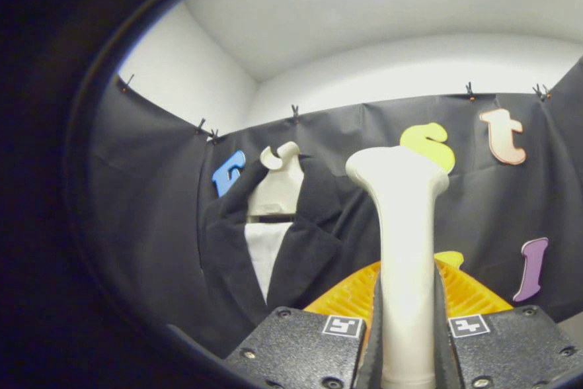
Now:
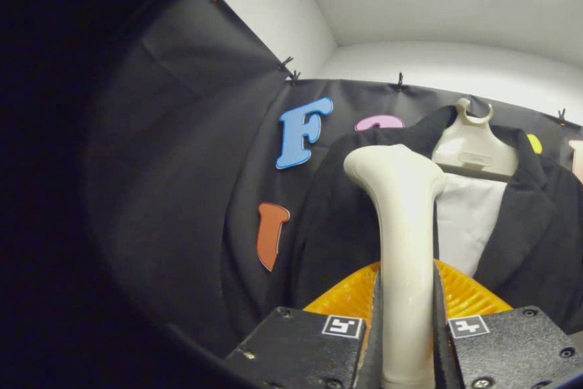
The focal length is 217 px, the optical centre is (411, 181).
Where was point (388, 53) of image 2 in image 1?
[296, 80]
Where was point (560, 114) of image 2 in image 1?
[468, 89]
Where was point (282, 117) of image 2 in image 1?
[213, 177]
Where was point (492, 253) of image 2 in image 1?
[272, 293]
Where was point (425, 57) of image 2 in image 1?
[332, 72]
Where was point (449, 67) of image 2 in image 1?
[355, 75]
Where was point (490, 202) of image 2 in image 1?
[277, 247]
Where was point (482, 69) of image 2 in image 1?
[387, 66]
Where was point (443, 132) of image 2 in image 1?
[257, 186]
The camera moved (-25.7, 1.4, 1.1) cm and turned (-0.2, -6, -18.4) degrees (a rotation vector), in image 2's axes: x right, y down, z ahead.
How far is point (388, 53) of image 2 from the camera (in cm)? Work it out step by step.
Same point in image 1: (296, 80)
Lens distortion: too large to triangulate
Depth by eye ~ 166.0 cm
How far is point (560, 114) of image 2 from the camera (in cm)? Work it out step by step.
Same point in image 1: (468, 89)
Lens distortion: too large to triangulate
Depth by eye ~ 84.2 cm
